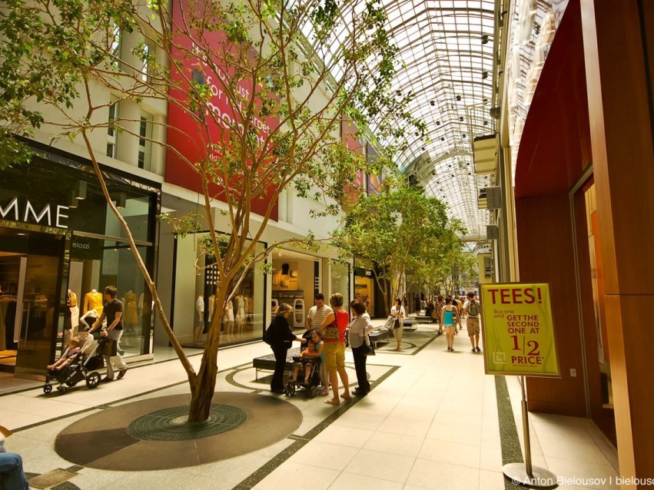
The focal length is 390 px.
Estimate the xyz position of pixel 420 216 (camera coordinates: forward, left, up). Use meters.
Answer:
(15.60, -3.78, 1.13)

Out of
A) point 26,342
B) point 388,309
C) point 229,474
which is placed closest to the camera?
point 229,474

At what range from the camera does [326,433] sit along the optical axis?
4199 millimetres

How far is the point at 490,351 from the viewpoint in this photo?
3229 millimetres

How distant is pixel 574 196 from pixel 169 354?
9.18m

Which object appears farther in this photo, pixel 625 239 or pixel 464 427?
pixel 464 427

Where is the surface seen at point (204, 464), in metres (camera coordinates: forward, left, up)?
(3.40, 1.08, -1.93)

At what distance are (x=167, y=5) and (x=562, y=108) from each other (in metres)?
9.85

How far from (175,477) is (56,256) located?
567 centimetres

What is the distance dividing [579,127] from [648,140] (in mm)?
2225

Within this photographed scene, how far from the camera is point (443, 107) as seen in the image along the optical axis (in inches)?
1128

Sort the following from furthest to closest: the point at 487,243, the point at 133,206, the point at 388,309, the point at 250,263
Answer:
the point at 487,243 > the point at 388,309 > the point at 133,206 > the point at 250,263

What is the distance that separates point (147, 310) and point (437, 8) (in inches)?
630

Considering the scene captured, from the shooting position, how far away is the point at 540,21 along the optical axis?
7.61 feet

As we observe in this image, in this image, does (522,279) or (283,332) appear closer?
(522,279)

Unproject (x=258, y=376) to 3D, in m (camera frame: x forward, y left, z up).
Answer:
(7.29, 1.29, -2.49)

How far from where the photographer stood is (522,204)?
510 centimetres

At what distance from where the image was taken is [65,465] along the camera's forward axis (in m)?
3.36

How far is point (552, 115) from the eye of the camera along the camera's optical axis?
298 cm

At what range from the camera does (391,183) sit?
27.3ft

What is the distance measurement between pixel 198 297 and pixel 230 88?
7.76 m

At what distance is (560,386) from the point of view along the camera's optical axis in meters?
4.85
